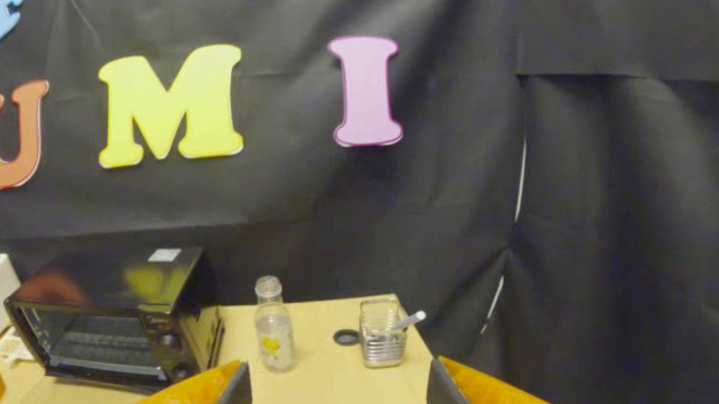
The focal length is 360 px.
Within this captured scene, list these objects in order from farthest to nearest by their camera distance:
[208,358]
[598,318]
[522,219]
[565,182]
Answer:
[522,219] → [565,182] → [598,318] → [208,358]

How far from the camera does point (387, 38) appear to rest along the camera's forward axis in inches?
28.92

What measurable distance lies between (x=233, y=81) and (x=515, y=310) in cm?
96.2

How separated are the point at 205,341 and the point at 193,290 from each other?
10.1 cm

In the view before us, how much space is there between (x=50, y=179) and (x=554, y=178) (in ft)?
3.96

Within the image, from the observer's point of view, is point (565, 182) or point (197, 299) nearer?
point (197, 299)

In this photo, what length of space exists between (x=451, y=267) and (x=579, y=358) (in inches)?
17.28

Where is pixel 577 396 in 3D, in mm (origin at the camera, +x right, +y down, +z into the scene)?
(527, 495, 572)

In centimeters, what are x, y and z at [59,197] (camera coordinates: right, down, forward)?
(-72.6, -3.6, 61.4)

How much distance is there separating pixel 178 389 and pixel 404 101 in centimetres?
78.2

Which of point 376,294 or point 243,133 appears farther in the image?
point 376,294

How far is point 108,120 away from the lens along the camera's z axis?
2.069 ft

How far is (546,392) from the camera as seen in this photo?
66.7 cm

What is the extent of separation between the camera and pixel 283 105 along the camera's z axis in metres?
0.73

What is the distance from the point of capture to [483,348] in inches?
37.79

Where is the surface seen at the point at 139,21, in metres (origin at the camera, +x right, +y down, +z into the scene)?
(-0.509, -0.517, 0.605)

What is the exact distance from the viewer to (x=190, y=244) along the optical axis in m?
0.75

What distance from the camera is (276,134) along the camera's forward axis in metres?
0.74

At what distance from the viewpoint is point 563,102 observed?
66.0 cm

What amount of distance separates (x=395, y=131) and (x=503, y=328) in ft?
2.25

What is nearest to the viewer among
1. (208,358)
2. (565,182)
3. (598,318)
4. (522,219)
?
(208,358)

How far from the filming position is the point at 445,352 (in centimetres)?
97.8

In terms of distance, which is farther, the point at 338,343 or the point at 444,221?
the point at 444,221
